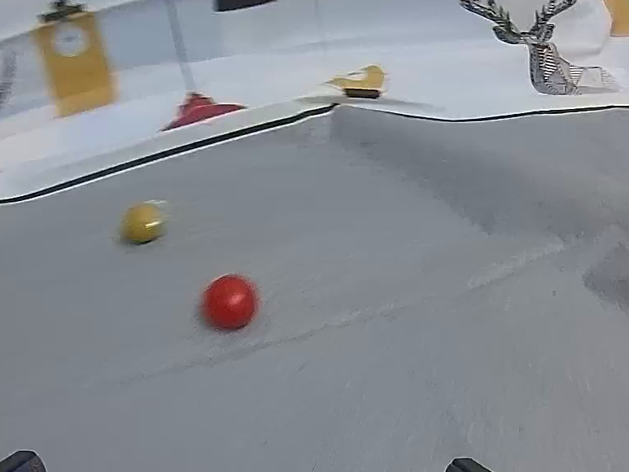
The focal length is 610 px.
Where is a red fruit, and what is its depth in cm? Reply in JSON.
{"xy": [229, 302], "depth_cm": 33.3}
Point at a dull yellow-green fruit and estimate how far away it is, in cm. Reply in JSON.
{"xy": [143, 223], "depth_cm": 39.3}
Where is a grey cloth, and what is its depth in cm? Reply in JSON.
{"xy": [414, 341], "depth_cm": 32.3}
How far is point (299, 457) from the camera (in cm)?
27.9
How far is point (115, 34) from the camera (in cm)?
50.5
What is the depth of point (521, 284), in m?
0.34
